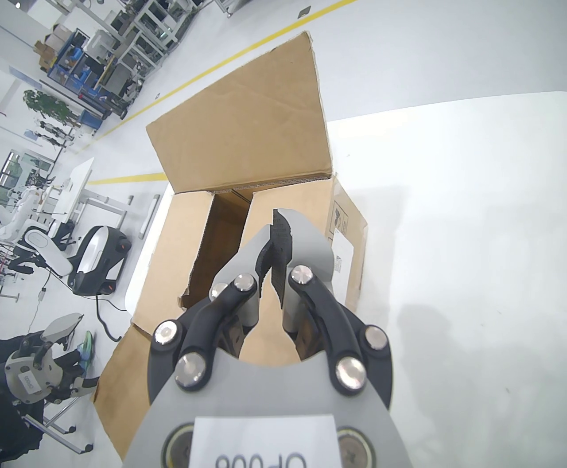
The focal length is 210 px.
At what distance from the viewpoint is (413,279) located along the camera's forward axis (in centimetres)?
27.2

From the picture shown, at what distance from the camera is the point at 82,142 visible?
14.317 feet

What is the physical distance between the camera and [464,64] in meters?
0.907

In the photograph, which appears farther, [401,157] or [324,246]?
[401,157]

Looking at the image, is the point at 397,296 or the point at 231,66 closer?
the point at 397,296

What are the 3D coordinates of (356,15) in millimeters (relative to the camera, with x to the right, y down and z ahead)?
(572, -1494, 1392)

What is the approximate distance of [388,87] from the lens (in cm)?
109.4

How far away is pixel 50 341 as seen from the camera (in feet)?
0.897

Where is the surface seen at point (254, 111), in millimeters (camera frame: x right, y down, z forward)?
(-23, -118, 217)

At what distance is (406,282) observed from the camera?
276mm

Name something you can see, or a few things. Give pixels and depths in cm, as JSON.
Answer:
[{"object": "box", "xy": [345, 214], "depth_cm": 23.7}]

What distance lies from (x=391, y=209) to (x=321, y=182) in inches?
6.57

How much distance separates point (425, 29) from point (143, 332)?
1.809 metres

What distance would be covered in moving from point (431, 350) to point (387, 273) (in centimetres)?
10.2

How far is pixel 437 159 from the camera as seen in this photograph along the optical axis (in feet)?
0.979

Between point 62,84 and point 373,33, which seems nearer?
point 373,33

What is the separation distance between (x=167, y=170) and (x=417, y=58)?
4.650 ft

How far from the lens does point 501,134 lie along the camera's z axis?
10.23 inches
